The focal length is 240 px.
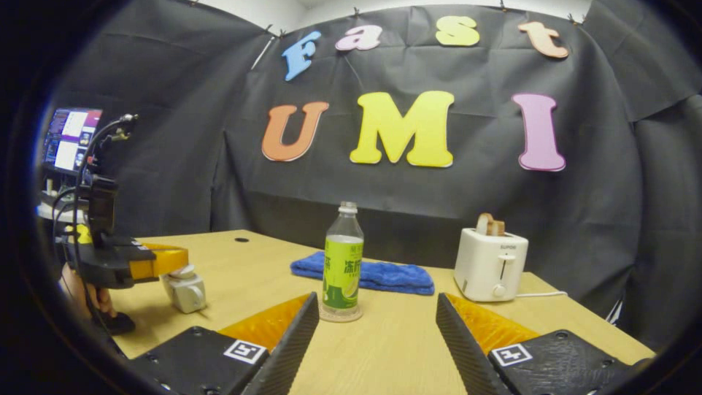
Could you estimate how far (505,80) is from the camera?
2.007 ft

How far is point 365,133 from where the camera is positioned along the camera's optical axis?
81.5cm

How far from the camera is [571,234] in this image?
465 millimetres

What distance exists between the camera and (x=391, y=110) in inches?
31.07

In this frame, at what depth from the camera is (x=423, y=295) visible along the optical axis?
0.464 m

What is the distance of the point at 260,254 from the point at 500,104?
95.4cm

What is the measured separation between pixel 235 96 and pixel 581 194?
1.743 metres

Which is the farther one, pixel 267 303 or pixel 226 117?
pixel 226 117

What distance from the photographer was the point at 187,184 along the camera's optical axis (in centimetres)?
98.3

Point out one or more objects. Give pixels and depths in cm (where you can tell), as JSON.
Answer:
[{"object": "small white teapot", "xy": [185, 290]}, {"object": "white toaster", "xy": [490, 264], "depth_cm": 39.2}, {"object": "water bottle", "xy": [344, 270]}]

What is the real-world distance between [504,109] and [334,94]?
68.8cm

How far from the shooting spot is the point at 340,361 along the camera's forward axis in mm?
226

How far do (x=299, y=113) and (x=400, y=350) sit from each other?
1033mm

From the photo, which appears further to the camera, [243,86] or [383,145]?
[243,86]

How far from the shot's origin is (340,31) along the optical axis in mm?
1040

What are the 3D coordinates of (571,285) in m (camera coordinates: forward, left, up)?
(0.438, -0.681, -0.327)

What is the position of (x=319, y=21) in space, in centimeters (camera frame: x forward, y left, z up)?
(118.0, 28.3, 137.5)
